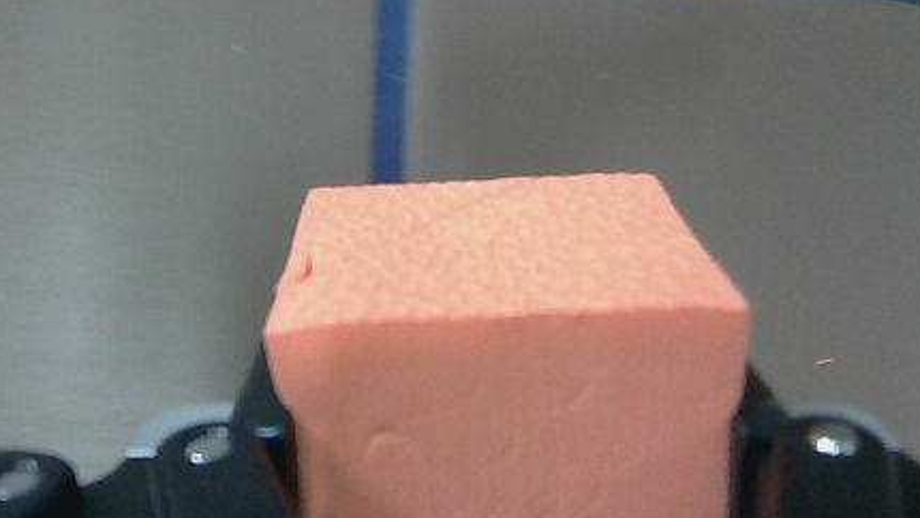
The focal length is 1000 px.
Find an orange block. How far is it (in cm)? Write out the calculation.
Pixel: (510, 356)
Opposite edges: (285, 401), (737, 401)
Span in pixels = 737 - 285 = 452 px
True span ≈ 5.5 cm
Distance = focal length * true span / span in pixels = 1000 * 5.5 / 452 = 12.2 cm
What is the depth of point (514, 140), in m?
0.28
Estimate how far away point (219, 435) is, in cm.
11.2
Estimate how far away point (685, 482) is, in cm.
11.9
